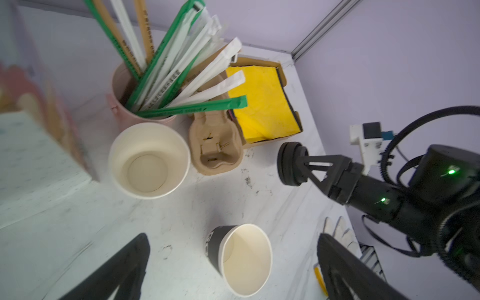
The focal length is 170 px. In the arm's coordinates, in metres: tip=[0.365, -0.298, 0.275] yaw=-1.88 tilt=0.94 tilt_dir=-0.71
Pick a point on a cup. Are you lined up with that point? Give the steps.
Cup: at (150, 166)
Going straight down, the gripper lands at: (166, 227)
Gap right in the image ≈ -0.043 m
Gap up in the image ≈ 0.098 m
Image right, in the arm's axes = (cos(yaw), sin(yaw)) = (cos(-1.88), sin(-1.88)) = (-0.304, -0.953)
Image up, in the arm's axes = (-sin(yaw), cos(yaw)) = (0.953, -0.304)
Move = gap right · image right + gap up · image up = -0.043 · (-0.304, -0.953) + 0.098 · (0.953, -0.304) = (0.106, 0.011) m
New position = tip + move = (0.365, -0.298) + (0.106, 0.011) = (0.471, -0.287) m
Distance to move = √(0.106² + 0.011²) = 0.107 m
Lined up (within 0.02 m)? 0.107 ≥ 0.02, so no
